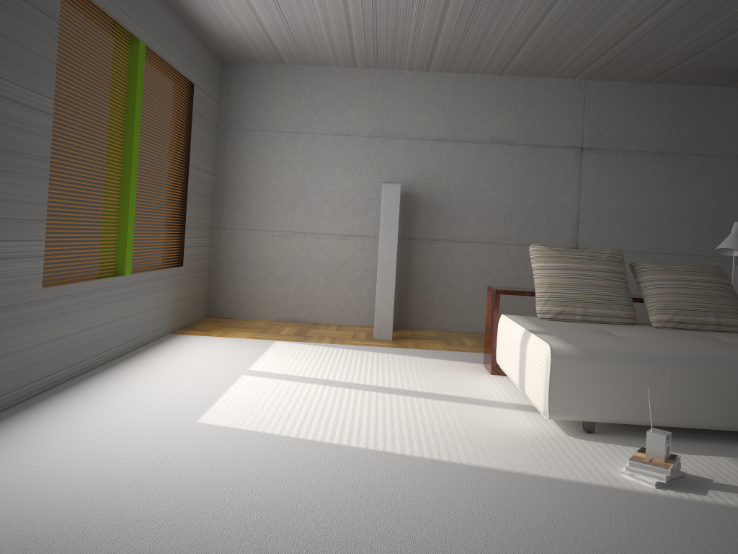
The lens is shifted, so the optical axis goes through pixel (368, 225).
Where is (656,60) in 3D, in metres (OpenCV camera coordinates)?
(3.06, -1.76, 6.78)

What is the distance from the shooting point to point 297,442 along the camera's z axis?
11.0ft

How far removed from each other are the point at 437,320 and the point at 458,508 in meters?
5.12

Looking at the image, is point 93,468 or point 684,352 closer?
point 93,468

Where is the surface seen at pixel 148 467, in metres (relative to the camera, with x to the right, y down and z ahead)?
(-1.00, 1.10, 2.89)

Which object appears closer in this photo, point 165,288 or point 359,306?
point 165,288

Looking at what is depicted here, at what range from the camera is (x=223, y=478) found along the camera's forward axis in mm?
2817

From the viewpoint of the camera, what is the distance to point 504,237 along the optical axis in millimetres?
7741

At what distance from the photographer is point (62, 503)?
97.5 inches

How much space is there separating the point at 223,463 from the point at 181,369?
2018mm

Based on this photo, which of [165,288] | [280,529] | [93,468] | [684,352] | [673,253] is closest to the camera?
[280,529]

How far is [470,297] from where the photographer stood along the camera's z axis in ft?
25.4

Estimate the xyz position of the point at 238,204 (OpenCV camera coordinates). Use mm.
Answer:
(-1603, -263, 7810)

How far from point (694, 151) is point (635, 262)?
3109 mm

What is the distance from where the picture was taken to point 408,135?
25.5 ft

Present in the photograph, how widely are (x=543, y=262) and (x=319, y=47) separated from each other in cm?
350

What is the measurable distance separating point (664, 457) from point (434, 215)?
488 centimetres

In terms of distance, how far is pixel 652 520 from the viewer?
2641 millimetres

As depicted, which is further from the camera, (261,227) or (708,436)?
(261,227)

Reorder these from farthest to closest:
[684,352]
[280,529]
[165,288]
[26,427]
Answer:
[165,288], [684,352], [26,427], [280,529]

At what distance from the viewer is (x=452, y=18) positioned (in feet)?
19.2

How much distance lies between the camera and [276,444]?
10.8 feet

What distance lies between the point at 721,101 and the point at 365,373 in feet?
18.7
